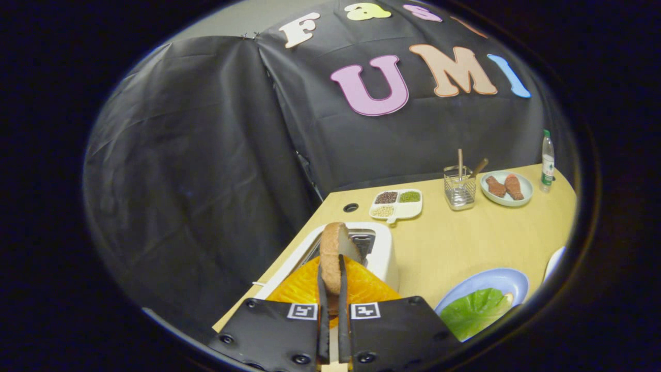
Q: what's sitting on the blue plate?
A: a green leaf
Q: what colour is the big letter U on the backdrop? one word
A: Purple
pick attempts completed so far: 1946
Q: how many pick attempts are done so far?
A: 1946 pick attempts
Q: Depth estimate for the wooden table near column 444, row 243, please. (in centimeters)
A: 31.0 centimetres
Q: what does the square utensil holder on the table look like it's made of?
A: It looks like it's made of metal wire or mesh.
